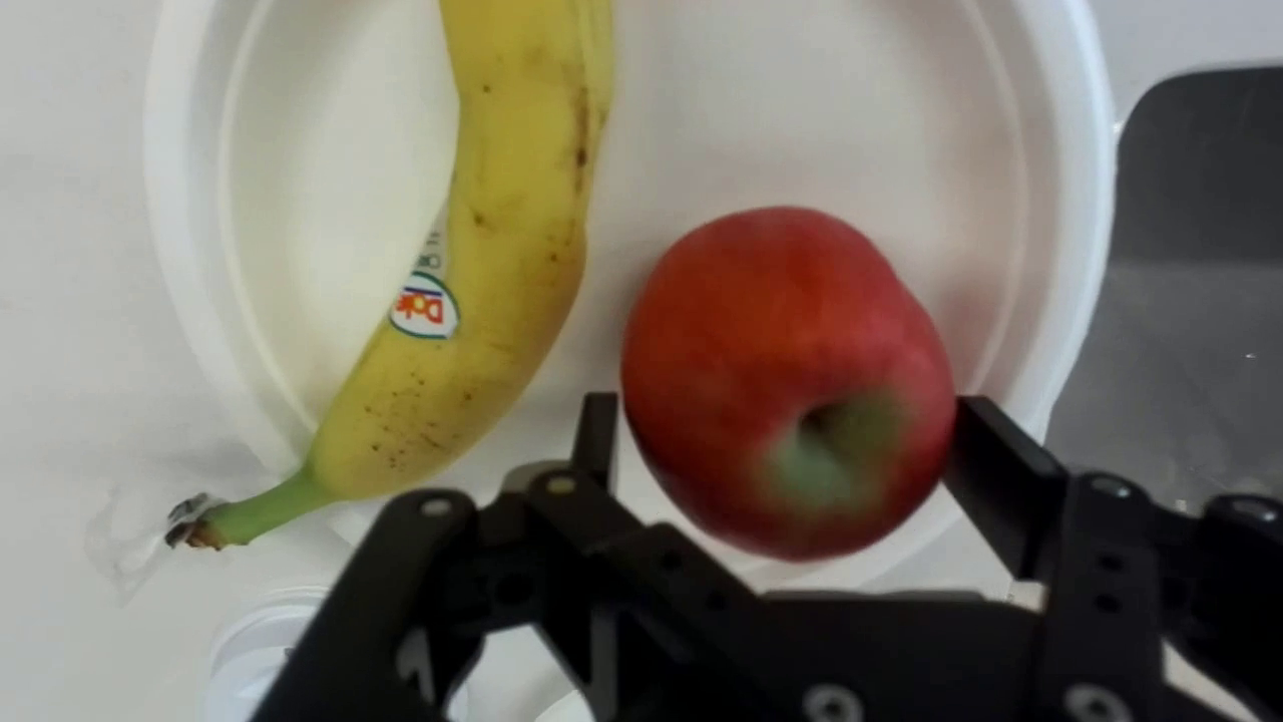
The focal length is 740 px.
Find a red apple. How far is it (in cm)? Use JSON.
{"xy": [772, 302], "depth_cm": 13.6}
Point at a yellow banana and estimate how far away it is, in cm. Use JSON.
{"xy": [521, 221], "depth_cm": 15.7}
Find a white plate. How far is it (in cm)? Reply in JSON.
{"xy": [802, 111], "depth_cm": 17.1}
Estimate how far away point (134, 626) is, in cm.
25.2
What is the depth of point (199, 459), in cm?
22.2
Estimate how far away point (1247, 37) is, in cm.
16.7
